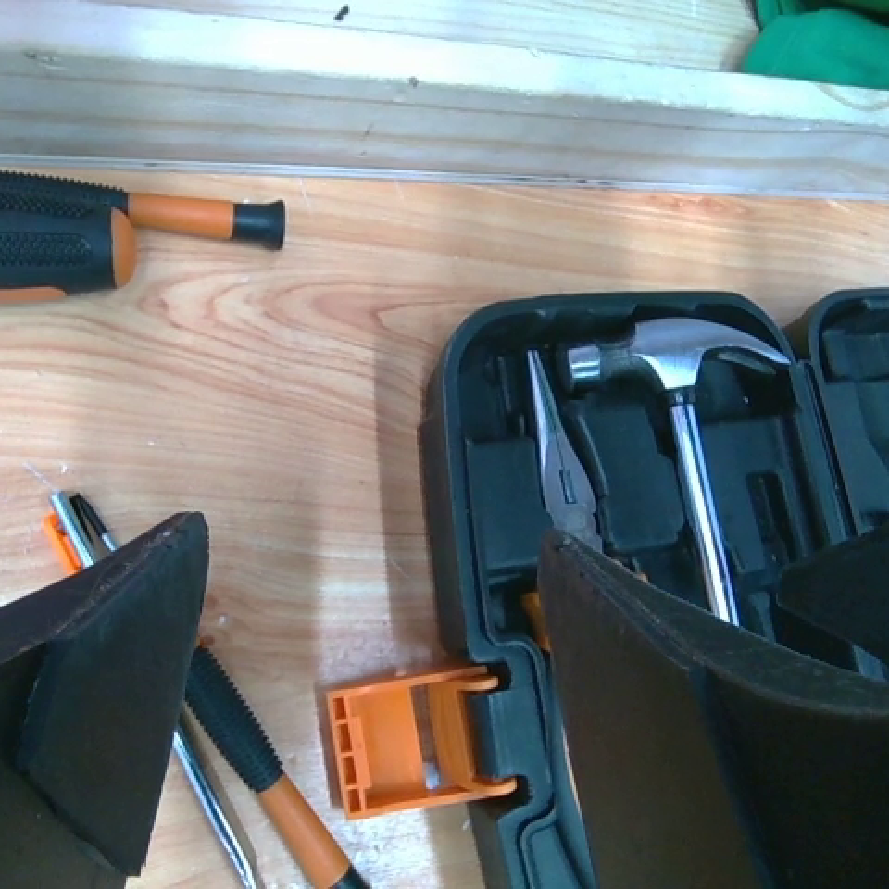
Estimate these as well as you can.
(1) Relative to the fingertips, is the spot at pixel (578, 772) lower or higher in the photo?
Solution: Lower
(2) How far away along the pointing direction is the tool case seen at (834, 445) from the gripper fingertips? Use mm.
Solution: Approx. 86mm
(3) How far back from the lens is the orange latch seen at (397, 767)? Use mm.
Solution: Approx. 209mm
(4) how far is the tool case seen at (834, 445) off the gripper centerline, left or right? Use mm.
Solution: 162mm right
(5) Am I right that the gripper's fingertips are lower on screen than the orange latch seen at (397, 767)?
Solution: No
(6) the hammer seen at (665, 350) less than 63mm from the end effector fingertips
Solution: No
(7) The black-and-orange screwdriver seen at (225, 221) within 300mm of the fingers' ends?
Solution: Yes
